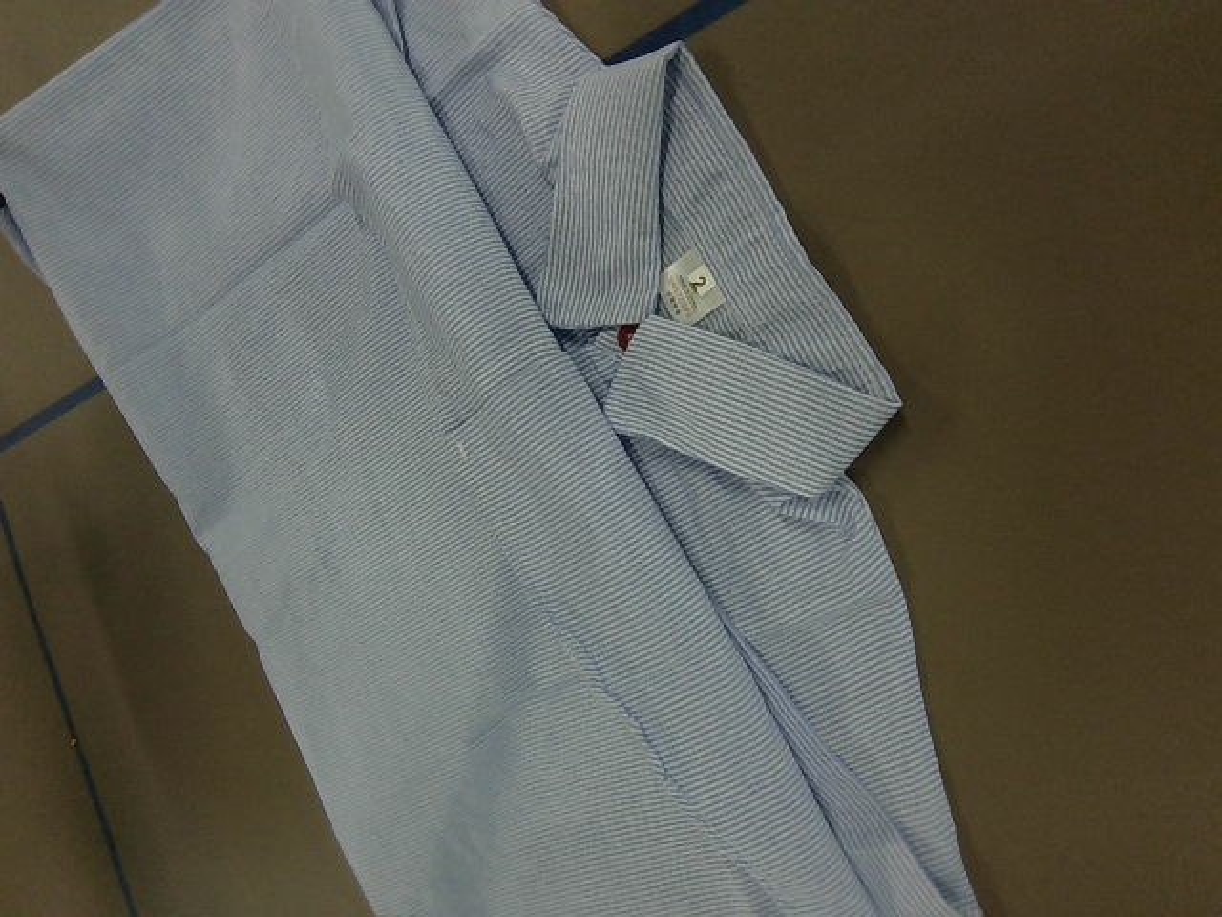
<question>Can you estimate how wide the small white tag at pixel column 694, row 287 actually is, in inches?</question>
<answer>0.9</answer>
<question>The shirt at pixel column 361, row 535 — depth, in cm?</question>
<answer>43.7</answer>
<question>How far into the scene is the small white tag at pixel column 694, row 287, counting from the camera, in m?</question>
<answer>0.344</answer>
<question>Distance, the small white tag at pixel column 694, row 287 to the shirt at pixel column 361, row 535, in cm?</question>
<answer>21.0</answer>
